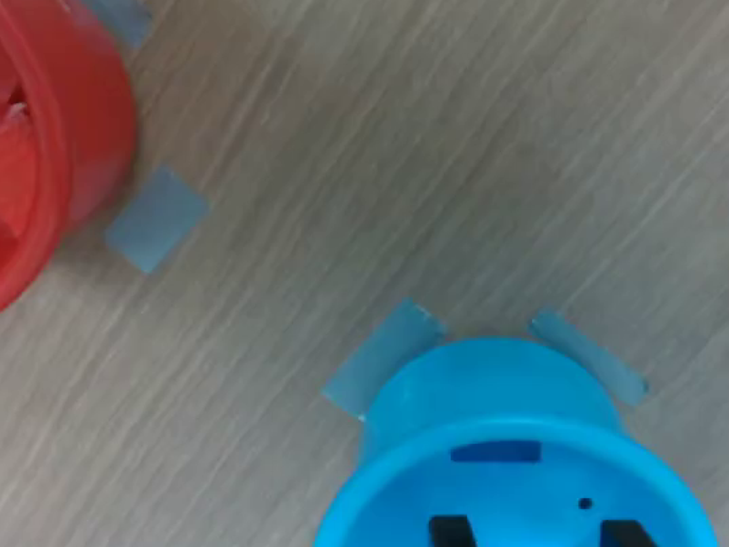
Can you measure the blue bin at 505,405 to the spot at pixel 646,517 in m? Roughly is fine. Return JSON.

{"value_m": 0.07}

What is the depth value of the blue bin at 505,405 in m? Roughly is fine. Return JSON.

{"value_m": 0.19}

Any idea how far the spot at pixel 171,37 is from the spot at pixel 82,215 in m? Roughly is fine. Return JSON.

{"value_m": 0.06}

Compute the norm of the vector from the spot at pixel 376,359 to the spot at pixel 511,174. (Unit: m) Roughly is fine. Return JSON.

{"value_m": 0.07}

